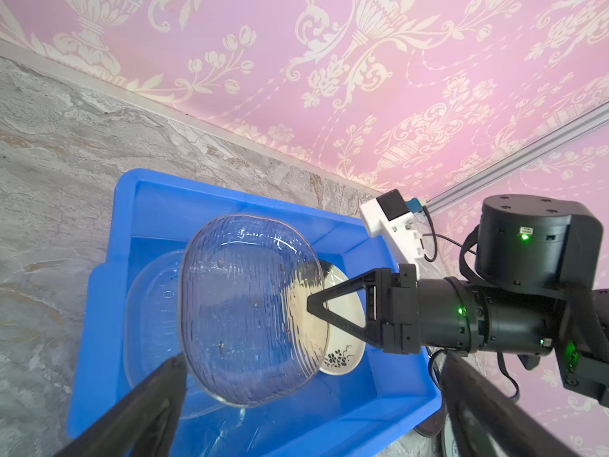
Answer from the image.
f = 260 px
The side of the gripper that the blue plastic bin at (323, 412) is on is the right.
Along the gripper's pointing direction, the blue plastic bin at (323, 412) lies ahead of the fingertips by 12.7cm.
